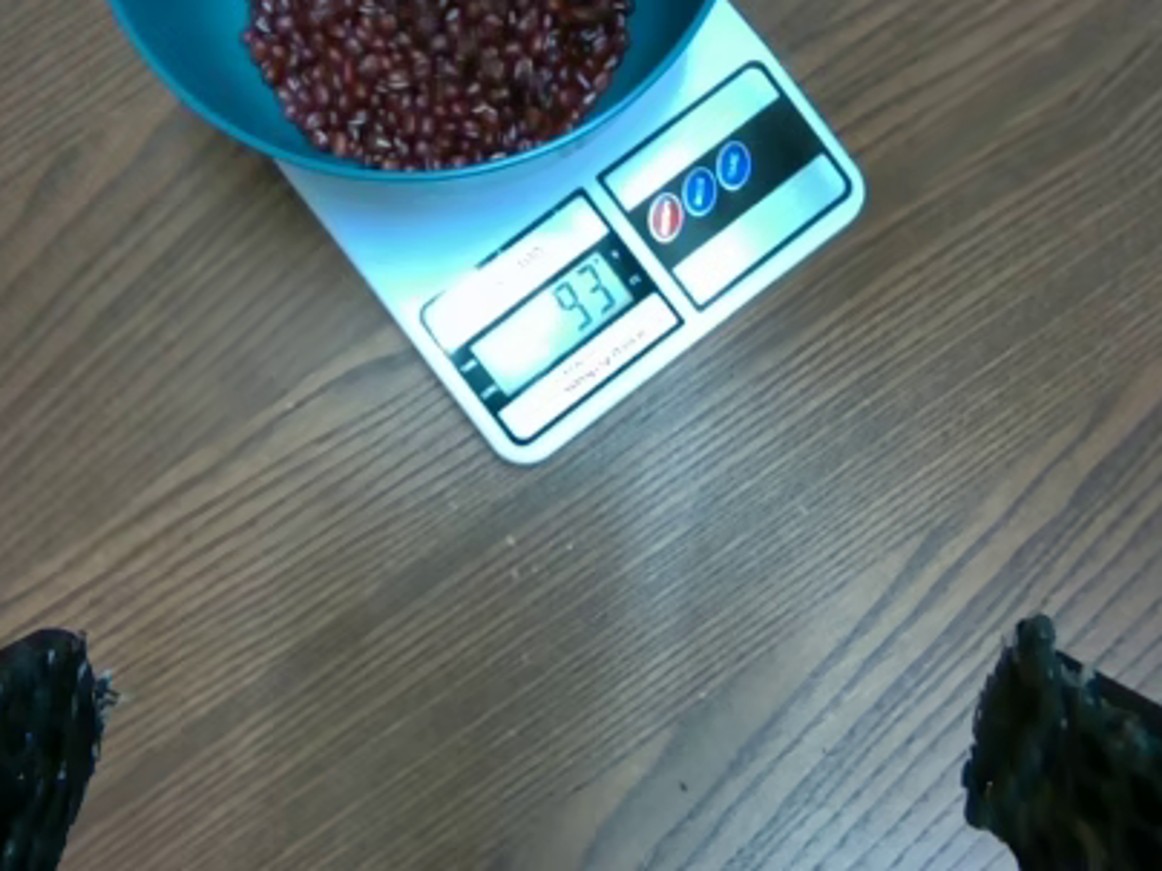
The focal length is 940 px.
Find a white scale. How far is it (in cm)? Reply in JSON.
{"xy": [553, 268], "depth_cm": 30.3}
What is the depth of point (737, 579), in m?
0.309
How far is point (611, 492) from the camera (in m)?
0.313
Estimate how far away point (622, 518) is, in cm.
31.2
